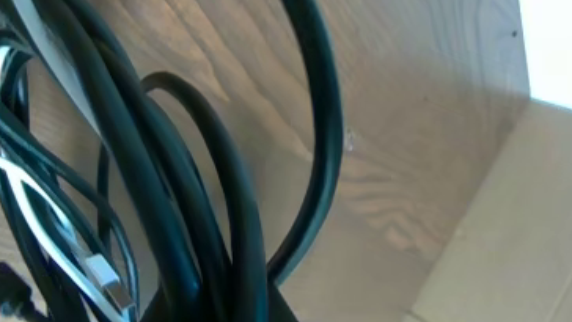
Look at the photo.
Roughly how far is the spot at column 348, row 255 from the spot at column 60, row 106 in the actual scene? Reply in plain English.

It's about 16 inches.

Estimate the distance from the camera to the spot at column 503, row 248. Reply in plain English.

I'd estimate 34 inches.

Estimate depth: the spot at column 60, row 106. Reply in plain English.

The spot at column 60, row 106 sits about 10 inches away.

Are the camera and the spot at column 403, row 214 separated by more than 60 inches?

no

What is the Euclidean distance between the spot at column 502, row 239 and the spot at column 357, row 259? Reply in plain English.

Straight line: 14 inches.

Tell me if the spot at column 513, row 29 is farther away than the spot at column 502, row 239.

no

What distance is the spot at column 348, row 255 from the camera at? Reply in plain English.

Close to 23 inches.

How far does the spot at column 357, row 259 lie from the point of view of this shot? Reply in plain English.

24 inches, roughly.

